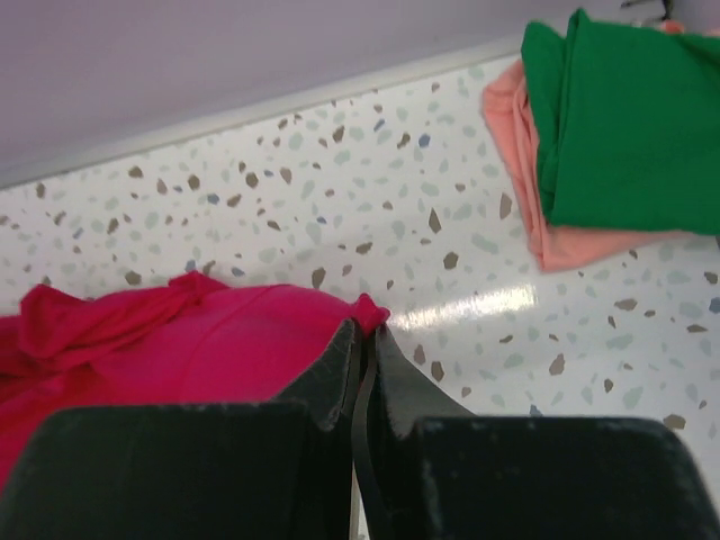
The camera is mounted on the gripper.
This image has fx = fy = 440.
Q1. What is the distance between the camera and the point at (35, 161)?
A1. It's 54.8 cm away.

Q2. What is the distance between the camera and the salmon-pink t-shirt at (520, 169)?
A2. It's 44.9 cm away.

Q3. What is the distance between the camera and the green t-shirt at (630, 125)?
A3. It's 38.5 cm away.

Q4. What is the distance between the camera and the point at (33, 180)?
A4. It's 54.5 cm away.

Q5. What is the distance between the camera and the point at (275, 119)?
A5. It's 51.1 cm away.

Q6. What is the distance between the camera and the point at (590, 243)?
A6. It's 41.3 cm away.

